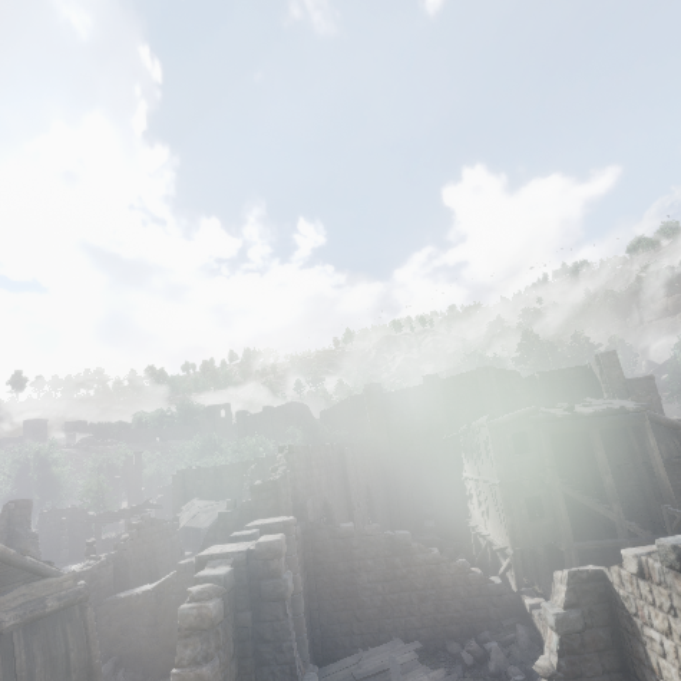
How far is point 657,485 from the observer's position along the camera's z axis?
21.6 meters

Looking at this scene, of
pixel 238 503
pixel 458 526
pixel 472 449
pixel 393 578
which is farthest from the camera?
pixel 238 503

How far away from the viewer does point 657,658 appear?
882cm

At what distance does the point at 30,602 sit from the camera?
11036 millimetres

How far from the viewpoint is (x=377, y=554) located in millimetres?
19606

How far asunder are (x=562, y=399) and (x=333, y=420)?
37.3 m

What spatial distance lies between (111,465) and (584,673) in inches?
3055

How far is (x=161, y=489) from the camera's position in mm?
54492

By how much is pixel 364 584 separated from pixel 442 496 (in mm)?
17628

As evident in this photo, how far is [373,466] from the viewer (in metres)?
34.1

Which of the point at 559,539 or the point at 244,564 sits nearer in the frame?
the point at 244,564

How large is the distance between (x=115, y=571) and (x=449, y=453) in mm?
23778

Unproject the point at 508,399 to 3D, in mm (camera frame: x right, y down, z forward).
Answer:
(13087, 4809, 35531)

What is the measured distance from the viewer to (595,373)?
41582 mm

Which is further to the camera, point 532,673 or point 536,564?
point 536,564

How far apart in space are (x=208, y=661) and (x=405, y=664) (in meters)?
10.1

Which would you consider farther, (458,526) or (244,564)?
(458,526)

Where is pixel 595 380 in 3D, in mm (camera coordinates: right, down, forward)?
(23533, 3972, 42031)

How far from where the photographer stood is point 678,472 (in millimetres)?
21668

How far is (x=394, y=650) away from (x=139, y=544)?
14.7m

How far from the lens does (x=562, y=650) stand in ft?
33.7

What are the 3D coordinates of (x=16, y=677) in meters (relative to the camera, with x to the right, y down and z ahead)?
(-7.33, 7.70, 10.23)

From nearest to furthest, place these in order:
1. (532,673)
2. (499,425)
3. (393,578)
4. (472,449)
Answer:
(532,673) < (393,578) < (499,425) < (472,449)
